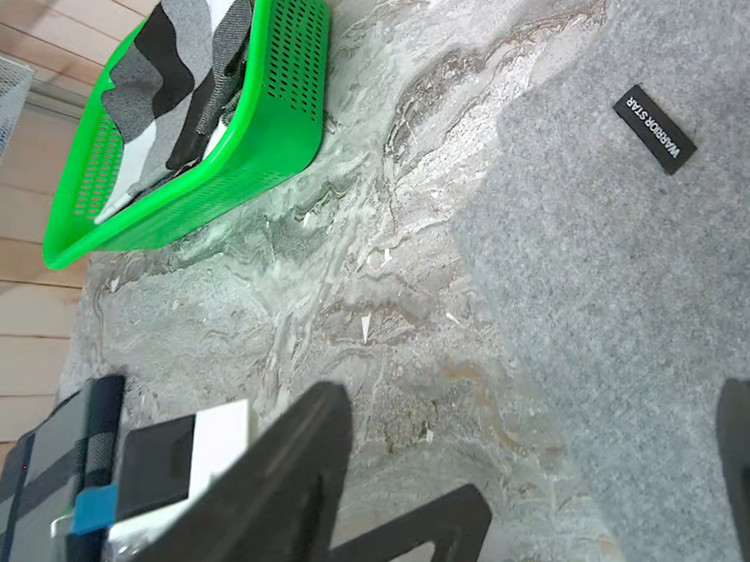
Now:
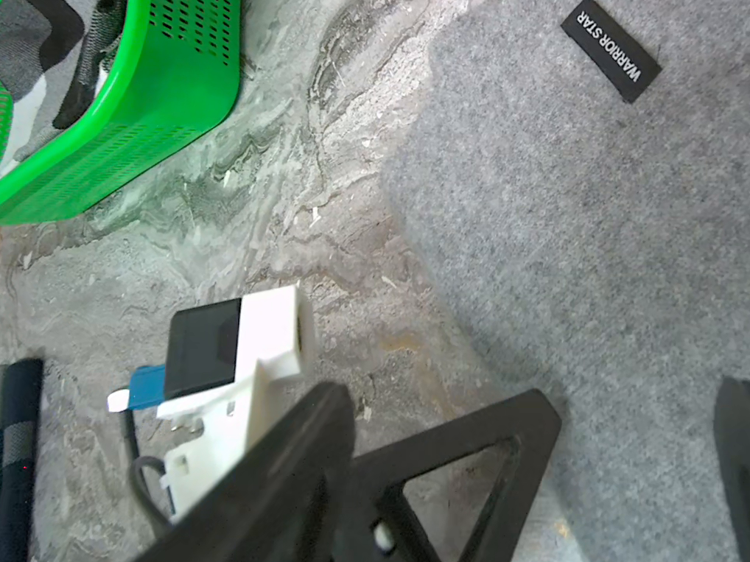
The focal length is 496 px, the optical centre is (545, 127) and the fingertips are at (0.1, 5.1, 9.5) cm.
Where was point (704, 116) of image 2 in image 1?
[732, 188]
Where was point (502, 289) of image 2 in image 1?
[558, 326]
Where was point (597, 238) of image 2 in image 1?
[641, 286]
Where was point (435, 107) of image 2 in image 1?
[503, 168]
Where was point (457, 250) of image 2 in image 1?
[519, 291]
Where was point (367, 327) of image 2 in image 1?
[431, 358]
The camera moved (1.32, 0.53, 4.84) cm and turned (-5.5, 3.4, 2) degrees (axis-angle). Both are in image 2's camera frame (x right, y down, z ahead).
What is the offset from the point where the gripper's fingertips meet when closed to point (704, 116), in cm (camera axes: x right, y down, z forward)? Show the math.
In image 1: (732, 188)
Lens distortion: small, but non-square pixels can throw off triangulation
Depth by eye ≈ 18.1 cm
Right of the camera = (x − centre x) × depth ÷ focal length = (704 − 545) × 18.1 ÷ 496 = 5.8 cm
Down from the camera = (y − centre y) × depth ÷ focal length = (116 − 127) × 18.1 ÷ 496 = -0.4 cm
From the fingertips = (right, down, depth) − fingertips = (5.8, -0.4, 18.1) − (0.1, 5.1, 9.5) = (5.7, -5.5, 8.6) cm
Would the fingertips close on that exact spot? no
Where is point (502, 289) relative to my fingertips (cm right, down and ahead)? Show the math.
In image 1: (558, 326)
Lens distortion: small
Corrected for the turn = (558, 326) rotated by (5.5, -3.4, -2) degrees = (534, 273)
Parallax in x = 534 − 502 = 32 px
Pixels from centre = 534 − 545 = -11 px
Depth = (focal length × move right − pixels from centre × move ahead) ÷ parallax = (496 × 1.32 − (-11) × 4.84) ÷ 32 = (654.72 − (-53.24)) ÷ 32 = 707.96 ÷ 32 = 22.1 cm
Right of the camera ≈ -1.9 cm
Down from the camera ≈ 6.7 cm
From the fingertips = (right, down, depth) − fingertips = (-1.9, 6.7, 22.1) − (0.1, 5.1, 9.5) = (-2.0, 1.6, 12.6) cm
Would the fingertips close on that exact spot? no
